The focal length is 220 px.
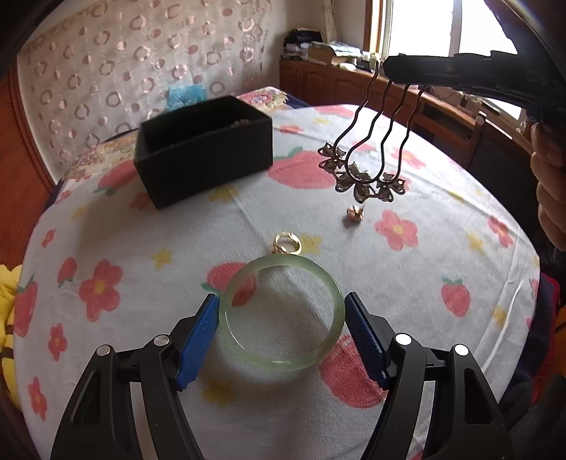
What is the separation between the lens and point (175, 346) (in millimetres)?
70

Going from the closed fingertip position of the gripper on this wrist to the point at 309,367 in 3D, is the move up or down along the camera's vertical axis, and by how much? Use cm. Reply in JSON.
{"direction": "down", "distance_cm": 3.7}

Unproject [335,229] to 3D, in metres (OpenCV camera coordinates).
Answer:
(0.042, -0.009, 0.169)

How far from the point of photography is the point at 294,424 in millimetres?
86

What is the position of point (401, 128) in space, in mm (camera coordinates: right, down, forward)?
(224, -211, 327)

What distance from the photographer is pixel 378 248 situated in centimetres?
15.8

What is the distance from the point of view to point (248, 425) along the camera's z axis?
0.08m

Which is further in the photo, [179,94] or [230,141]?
[179,94]

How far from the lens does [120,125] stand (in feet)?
4.32

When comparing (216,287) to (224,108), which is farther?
(224,108)

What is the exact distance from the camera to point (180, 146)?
0.15 m

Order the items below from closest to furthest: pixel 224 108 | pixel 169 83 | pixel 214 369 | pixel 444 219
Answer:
1. pixel 214 369
2. pixel 444 219
3. pixel 224 108
4. pixel 169 83

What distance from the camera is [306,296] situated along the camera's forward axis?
0.441 ft

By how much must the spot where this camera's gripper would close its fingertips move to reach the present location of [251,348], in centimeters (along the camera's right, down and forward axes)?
(-1.7, 2.7, -1.7)

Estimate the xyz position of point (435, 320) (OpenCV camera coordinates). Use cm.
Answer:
(10.9, 5.7, 12.0)

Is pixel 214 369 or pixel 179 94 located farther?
pixel 179 94

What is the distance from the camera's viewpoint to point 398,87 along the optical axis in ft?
3.05

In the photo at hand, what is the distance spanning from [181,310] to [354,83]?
1662mm

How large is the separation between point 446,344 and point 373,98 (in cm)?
151.9

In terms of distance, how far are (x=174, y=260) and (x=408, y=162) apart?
11.57 inches

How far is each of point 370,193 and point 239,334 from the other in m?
0.12

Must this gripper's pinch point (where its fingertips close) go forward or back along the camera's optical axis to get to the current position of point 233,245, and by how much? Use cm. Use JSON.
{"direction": "forward", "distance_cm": 2.8}

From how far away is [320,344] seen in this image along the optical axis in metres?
0.11

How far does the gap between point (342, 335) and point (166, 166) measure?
18.2cm

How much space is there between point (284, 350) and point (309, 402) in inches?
1.36

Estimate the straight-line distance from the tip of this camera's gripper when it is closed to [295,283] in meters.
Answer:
0.01

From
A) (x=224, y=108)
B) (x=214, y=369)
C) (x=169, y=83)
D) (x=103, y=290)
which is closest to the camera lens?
(x=214, y=369)
